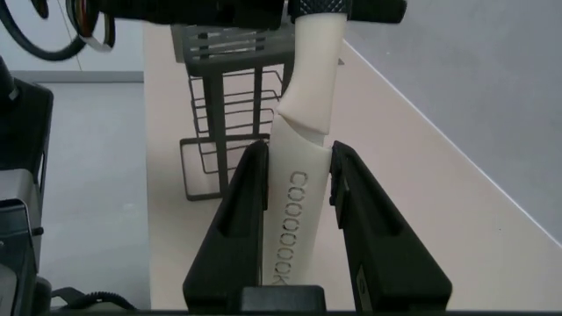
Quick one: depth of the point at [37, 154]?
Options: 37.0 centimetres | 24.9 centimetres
37.0 centimetres
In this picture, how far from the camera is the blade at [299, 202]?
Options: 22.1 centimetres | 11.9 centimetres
11.9 centimetres
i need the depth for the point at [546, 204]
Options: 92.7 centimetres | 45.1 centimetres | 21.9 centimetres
45.1 centimetres
